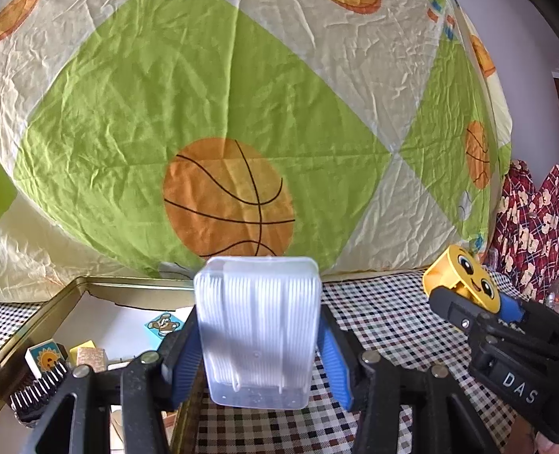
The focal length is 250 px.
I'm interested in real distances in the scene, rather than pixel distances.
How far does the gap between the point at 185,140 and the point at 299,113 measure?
5.29 inches

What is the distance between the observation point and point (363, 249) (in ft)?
1.149

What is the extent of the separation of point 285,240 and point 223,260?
0.196 m

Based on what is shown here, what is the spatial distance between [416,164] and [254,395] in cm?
38.7

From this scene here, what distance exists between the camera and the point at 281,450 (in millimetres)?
118

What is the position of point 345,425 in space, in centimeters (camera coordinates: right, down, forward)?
(5.6, 15.4, 13.9)

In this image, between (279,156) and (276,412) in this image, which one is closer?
(276,412)

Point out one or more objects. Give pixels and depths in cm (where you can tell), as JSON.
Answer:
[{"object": "clear plastic case", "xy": [259, 330]}, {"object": "sheet-covered mass", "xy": [227, 115], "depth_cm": 24.0}, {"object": "checked tablecloth", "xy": [386, 326], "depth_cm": 26.6}]

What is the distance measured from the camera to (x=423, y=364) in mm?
195

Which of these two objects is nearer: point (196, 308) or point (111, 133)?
point (196, 308)

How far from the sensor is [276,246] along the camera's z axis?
0.298m

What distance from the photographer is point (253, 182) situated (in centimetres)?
27.0

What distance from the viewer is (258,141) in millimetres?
260

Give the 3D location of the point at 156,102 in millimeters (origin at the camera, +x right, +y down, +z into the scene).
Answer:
(-126, -136, 211)

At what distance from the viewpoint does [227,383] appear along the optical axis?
0.322ft

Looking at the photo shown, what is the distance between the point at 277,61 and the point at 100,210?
0.269 m

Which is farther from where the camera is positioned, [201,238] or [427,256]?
[427,256]

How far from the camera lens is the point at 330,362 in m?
0.085
